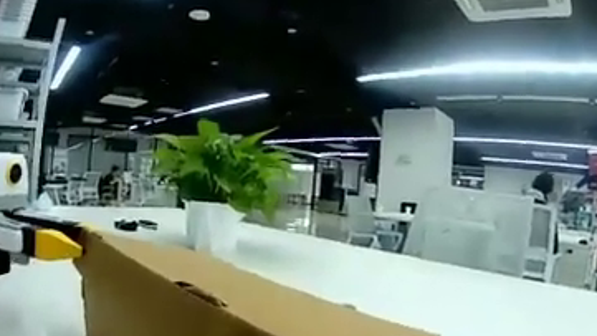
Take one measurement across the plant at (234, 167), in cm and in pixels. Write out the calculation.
Actual size ≈ 35.4 cm
Endpoints: (156, 153), (286, 177)
Size in the image = √((286 - 156)² + (177 - 153)²) = 132 px
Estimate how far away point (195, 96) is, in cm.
549.1
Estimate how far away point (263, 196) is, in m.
0.873
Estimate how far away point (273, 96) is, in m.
5.413
